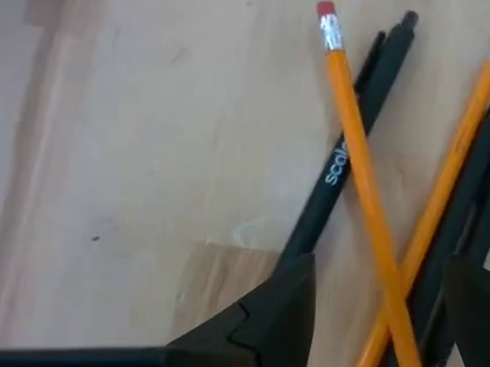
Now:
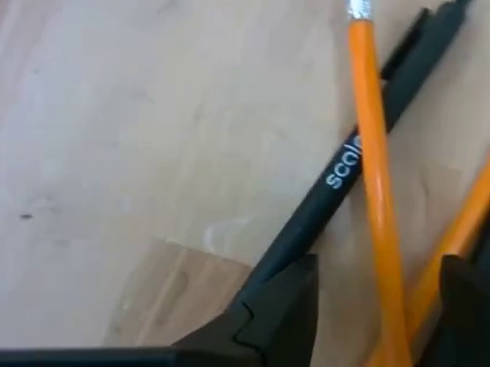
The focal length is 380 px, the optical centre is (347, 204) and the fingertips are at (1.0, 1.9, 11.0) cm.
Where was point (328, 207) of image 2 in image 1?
[329, 201]
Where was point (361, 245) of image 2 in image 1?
[357, 228]
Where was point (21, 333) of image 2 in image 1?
[106, 328]
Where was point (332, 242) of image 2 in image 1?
[335, 228]
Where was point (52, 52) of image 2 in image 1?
[93, 102]
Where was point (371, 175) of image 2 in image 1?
[358, 171]
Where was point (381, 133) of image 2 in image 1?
[362, 138]
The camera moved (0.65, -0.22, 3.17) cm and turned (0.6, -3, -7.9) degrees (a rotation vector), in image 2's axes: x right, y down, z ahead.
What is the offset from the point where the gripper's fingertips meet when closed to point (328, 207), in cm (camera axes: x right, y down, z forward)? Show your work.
Match in image 1: (329, 201)
Lens distortion: small
With the camera's turn undone = (329, 201) rotated by (-0.6, 3, 7.9) degrees = (349, 204)
Parallax in x = 349 - 328 = 21 px
Pixels from centre = 349 - 347 = 2 px
Depth = (focal length * move right - pixels from centre * move ahead) / parallax = (380 * 0.65 - 2 * 3.17) / 21 = (247 - 6.34) / 21 = 240.66 / 21 = 11.5 cm
Right of the camera = (x - centre x) * depth / focal length = (328 - 347) * 11.5 / 380 = -0.6 cm
Down from the camera = (y - centre y) * depth / focal length = (207 - 204) * 11.5 / 380 = 0.1 cm
Offset = (right, down, depth) - fingertips = (-0.6, 0.1, 11.5) - (1.0, 1.9, 11.0) = (-1.6, -1.8, 0.5) cm
Between the fingers? maybe
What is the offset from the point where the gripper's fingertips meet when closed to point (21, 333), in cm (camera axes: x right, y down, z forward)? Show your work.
Match in image 1: (106, 328)
Lens distortion: small
With the camera's turn undone = (106, 328) rotated by (-0.6, 3, 7.9) degrees = (118, 296)
Parallax in x = 118 - 21 = 97 px
Pixels from centre = 118 - 347 = -229 px
Depth = (focal length * move right - pixels from centre * move ahead) / parallax = (380 * 0.65 - (-229) * 3.17) / 97 = (247 - (-725.93)) / 97 = 972.93 / 97 = 10.0 cm
Right of the camera = (x - centre x) * depth / focal length = (21 - 347) * 10.0 / 380 = -8.6 cm
Down from the camera = (y - centre y) * depth / focal length = (333 - 204) * 10.0 / 380 = 3.4 cm
Offset = (right, down, depth) - fingertips = (-8.6, 3.4, 10.0) - (1.0, 1.9, 11.0) = (-9.6, 1.5, -1.0) cm
Between the fingers? no
